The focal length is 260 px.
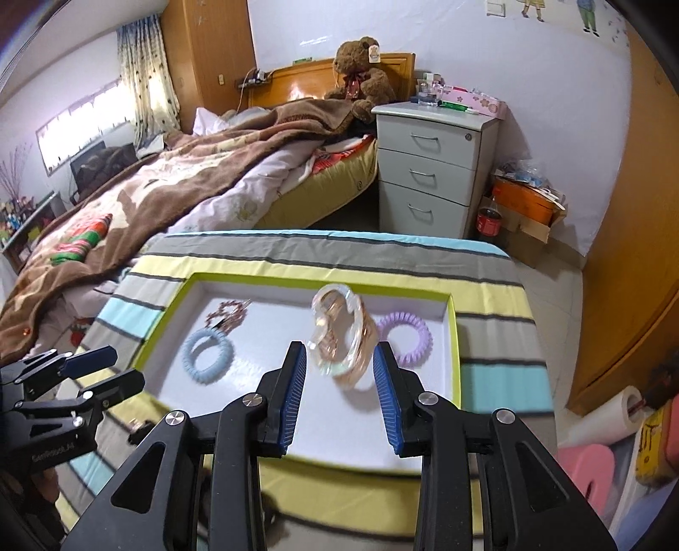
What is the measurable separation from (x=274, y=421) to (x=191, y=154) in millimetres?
1519

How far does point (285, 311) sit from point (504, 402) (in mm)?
224

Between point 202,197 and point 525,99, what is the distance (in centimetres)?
130.9

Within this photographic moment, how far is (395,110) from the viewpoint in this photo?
74.1cm

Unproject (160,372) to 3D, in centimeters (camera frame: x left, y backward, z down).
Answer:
(18.2, -21.3, 9.0)

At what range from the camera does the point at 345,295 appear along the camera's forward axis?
0.222 metres

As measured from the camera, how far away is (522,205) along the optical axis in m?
0.828

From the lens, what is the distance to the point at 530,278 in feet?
2.963

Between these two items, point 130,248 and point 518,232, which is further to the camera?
point 518,232

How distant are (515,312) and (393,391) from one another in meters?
0.225

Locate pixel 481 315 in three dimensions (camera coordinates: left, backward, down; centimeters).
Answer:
(-14.6, -23.5, 3.1)

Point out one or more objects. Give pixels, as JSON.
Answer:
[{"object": "blue tie", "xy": [208, 356]}, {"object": "purple coil tie", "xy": [405, 339]}]

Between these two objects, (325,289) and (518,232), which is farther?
(518,232)

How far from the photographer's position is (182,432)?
0.192 ft

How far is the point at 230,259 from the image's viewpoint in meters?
0.335

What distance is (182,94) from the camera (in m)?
1.579

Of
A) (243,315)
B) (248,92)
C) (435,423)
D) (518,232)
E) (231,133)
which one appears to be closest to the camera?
(435,423)

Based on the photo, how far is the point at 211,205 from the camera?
583mm
